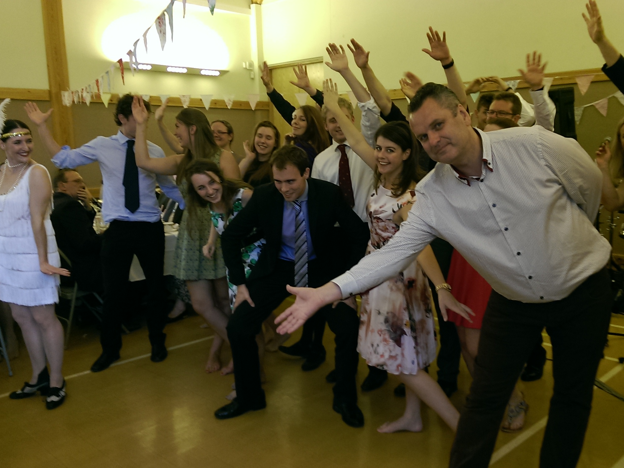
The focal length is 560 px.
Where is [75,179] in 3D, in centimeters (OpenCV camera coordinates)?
(-196, -45, 477)

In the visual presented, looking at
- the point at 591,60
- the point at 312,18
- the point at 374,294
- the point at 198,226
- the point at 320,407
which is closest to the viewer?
the point at 374,294

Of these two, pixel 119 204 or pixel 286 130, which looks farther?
pixel 286 130

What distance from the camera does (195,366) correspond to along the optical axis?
155 inches

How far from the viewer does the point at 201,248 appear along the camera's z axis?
148 inches

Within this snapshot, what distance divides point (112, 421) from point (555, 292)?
2487 mm

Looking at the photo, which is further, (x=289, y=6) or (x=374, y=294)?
(x=289, y=6)

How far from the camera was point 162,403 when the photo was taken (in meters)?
3.37

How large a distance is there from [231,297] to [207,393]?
2.08 ft

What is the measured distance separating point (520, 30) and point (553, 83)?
864mm

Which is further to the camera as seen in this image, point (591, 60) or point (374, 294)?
point (591, 60)

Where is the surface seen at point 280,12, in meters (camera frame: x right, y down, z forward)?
(-0.56, -4.03, 10.20)

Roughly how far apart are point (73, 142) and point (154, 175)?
5.48 meters

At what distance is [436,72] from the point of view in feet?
25.8

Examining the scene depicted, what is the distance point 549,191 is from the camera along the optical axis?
1757 millimetres

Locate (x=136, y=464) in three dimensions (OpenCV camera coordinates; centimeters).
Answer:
(-83, 110, 270)

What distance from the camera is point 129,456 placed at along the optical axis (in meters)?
2.77

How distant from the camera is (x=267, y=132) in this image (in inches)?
155

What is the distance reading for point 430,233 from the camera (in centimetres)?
194

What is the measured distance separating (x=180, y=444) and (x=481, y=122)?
8.27 feet

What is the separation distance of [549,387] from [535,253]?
1.92 meters

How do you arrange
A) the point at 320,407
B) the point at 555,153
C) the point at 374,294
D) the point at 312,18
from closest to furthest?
the point at 555,153 → the point at 374,294 → the point at 320,407 → the point at 312,18

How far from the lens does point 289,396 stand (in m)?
3.39
